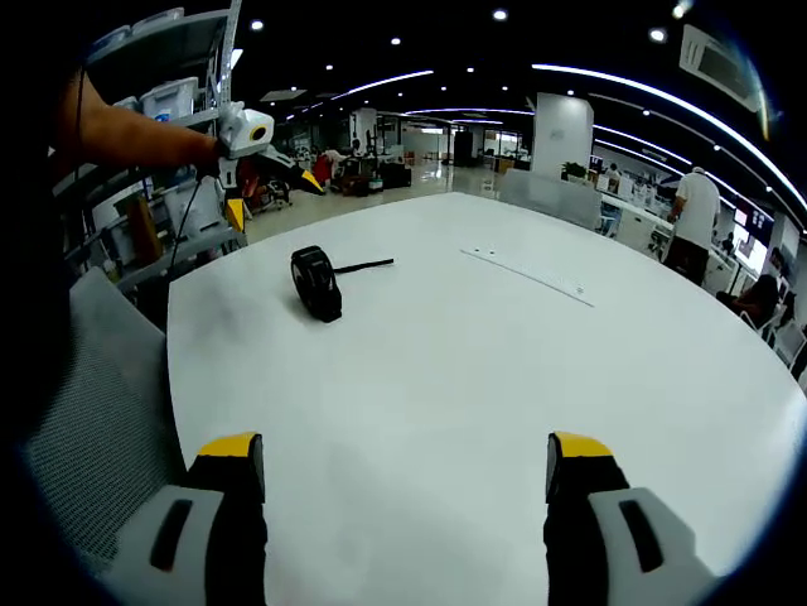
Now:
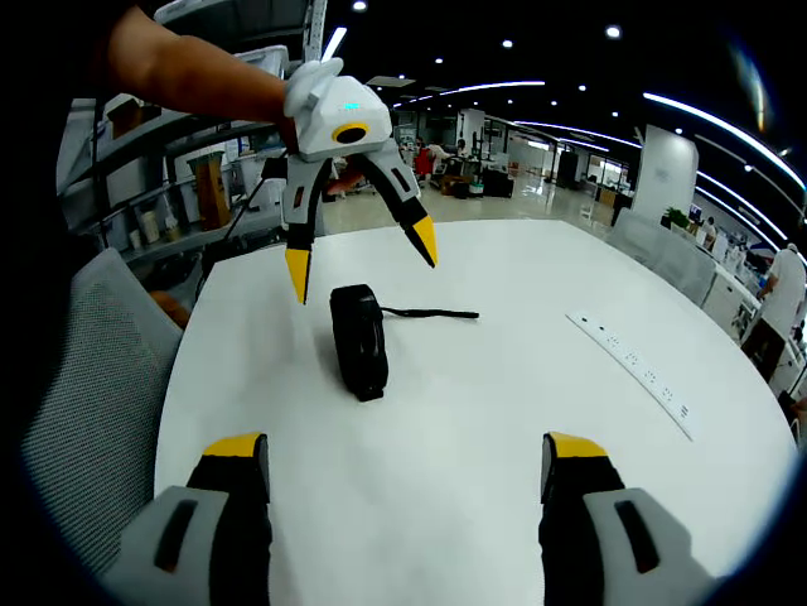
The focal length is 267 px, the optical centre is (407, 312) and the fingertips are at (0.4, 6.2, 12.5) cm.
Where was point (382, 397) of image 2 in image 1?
[341, 317]
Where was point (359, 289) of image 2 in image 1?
[312, 249]
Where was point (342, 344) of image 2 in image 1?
[303, 289]
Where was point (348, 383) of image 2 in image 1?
[314, 315]
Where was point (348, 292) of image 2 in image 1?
[304, 252]
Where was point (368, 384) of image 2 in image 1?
[330, 310]
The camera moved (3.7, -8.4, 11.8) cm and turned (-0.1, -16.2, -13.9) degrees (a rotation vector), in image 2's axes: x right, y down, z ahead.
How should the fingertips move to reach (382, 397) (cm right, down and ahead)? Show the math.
In image 1: (341, 317)
Lens distortion: small
With the camera's turn undone = (341, 317) rotated by (0.1, 16.2, 13.9) degrees = (418, 310)
Shift in y = 310 − 397 = -87 px
Pixels from centre = 310 − 312 = -2 px
Depth = (focal length × move down − pixels from centre × move ahead) ÷ shift = (267 × (-8.4) − (-2) × 11.8) ÷ (-87) = (-2242.8 − (-23.6)) ÷ (-87) = -2219.2 ÷ (-87) = 25.5 cm
Right of the camera ≈ -2.4 cm
Down from the camera ≈ 8.4 cm
From the fingertips = (right, down, depth) − fingertips = (-2.4, 8.4, 25.5) − (0.4, 6.2, 12.5) = (-2.8, 2.2, 13.0) cm
Between the fingers? no
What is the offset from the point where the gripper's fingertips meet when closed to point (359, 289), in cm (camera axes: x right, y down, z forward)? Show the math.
In image 1: (312, 249)
Lens distortion: too large to triangulate
Depth ≈ 25.4 cm
Right of the camera = (x − centre x) × depth ÷ focal length = (359 − 407) × 25.4 ÷ 267 = -4.6 cm
Down from the camera = (y − centre y) × depth ÷ focal length = (289 − 312) × 25.4 ÷ 267 = -2.2 cm
From the fingertips = (right, down, depth) − fingertips = (-4.6, -2.2, 25.4) − (0.4, 6.2, 12.5) = (-5.0, -8.4, 12.9) cm
Between the fingers? no
